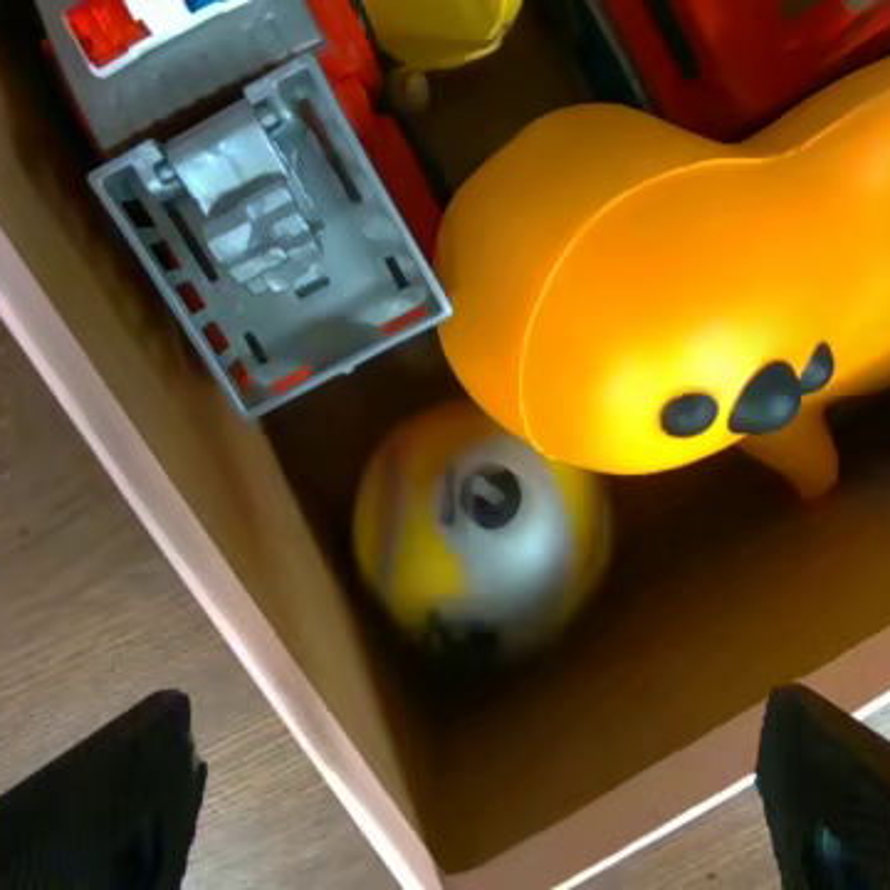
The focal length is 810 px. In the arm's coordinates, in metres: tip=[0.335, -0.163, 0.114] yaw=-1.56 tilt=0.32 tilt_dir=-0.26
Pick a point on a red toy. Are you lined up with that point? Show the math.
Red toy: at (735, 58)
Where the gripper would land: (452, 560)
Error right in the image ≈ 0.054 m
Error up in the image ≈ 0.098 m
Image right, in the arm's axes = (cos(yaw), sin(yaw)) = (cos(-1.56), sin(-1.56)) = (0.011, -1.000)
Image up, in the arm's axes = (-sin(yaw), cos(yaw)) = (1.000, 0.011)
Move = error right × image right + error up × image up = 0.054 × (0.011, -1.000) + 0.098 × (1.000, 0.011) = (0.099, -0.053) m
Goal = tip + move = (0.335, -0.163) + (0.099, -0.053) = (0.434, -0.216) m
Distance to move = √(0.099² + (-0.053)²) = 0.112 m
Lined up (within 0.02 m)? 0.112 ≥ 0.02, so no
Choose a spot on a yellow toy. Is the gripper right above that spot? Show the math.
Yellow toy: at (480, 527)
Where the gripper would land: (452, 560)
Error right in the image ≈ 0.006 m
Error up in the image ≈ 0.007 m
Image right, in the arm's axes = (cos(yaw), sin(yaw)) = (cos(-1.56), sin(-1.56)) = (0.011, -1.000)
Image up, in the arm's axes = (-sin(yaw), cos(yaw)) = (1.000, 0.011)
Move = error right × image right + error up × image up = 0.006 × (0.011, -1.000) + 0.007 × (1.000, 0.011) = (0.007, -0.006) m
Goal = tip + move = (0.335, -0.163) + (0.007, -0.006) = (0.342, -0.169) m
Distance to move = √(0.007² + (-0.006)²) = 0.009 m
Lined up (within 0.02 m)? 0.009 < 0.02, so yes
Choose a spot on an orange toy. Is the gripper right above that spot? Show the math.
Orange toy: at (700, 285)
Where the gripper would land: (452, 560)
Error right in the image ≈ 0.037 m
Error up in the image ≈ 0.054 m
Image right, in the arm's axes = (cos(yaw), sin(yaw)) = (cos(-1.56), sin(-1.56)) = (0.011, -1.000)
Image up, in the arm's axes = (-sin(yaw), cos(yaw)) = (1.000, 0.011)
Move = error right × image right + error up × image up = 0.037 × (0.011, -1.000) + 0.054 × (1.000, 0.011) = (0.054, -0.036) m
Goal = tip + move = (0.335, -0.163) + (0.054, -0.036) = (0.389, -0.199) m
Distance to move = √(0.054² + (-0.036)²) = 0.065 m
Lined up (within 0.02 m)? 0.065 ≥ 0.02, so no
